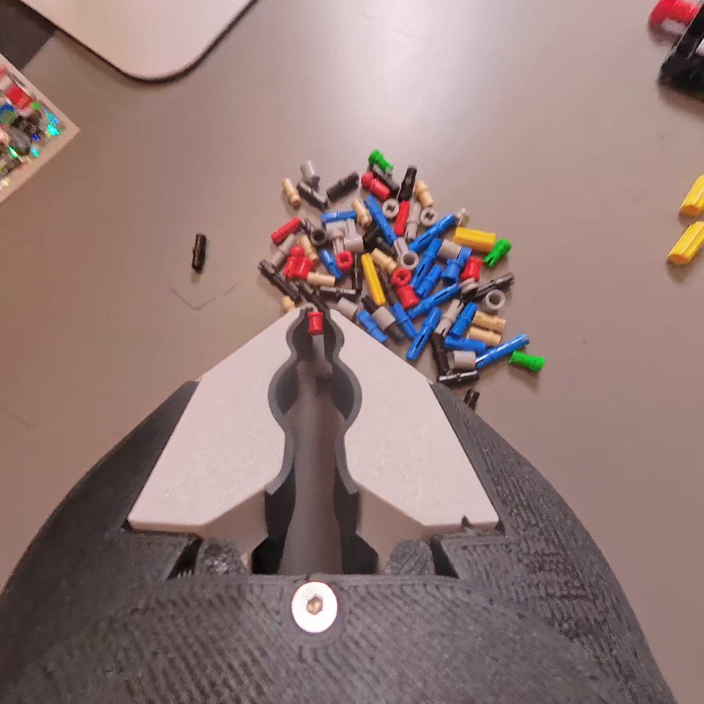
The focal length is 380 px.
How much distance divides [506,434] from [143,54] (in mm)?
252

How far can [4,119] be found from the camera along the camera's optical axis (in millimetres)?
181

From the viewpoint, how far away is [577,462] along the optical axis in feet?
0.511

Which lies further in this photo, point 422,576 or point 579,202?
point 579,202

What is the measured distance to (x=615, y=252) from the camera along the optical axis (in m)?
0.170

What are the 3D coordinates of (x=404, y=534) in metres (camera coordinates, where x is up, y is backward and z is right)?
(-0.031, -0.067, 0.008)

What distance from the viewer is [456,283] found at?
16.2 centimetres

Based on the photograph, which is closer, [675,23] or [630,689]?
[630,689]

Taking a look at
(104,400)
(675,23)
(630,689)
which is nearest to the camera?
(630,689)

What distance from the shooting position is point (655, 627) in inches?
5.76

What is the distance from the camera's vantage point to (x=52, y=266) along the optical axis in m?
0.168

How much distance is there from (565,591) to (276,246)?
0.507 feet

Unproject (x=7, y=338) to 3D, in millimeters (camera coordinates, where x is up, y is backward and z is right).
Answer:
(7, -162, -163)

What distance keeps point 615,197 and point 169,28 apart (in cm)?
23.1

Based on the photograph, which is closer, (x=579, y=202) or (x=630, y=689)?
(x=630, y=689)

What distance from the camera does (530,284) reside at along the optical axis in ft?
0.551

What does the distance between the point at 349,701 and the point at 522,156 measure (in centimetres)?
20.0

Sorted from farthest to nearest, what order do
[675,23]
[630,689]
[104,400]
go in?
[675,23], [104,400], [630,689]

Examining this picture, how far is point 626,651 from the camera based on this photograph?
0.177 feet

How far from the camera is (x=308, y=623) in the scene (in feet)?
0.169

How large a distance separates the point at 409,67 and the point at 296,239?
10.4 centimetres

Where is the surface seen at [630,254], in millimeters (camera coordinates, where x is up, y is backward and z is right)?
(41, -170, 115)

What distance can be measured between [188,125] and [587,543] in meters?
0.221
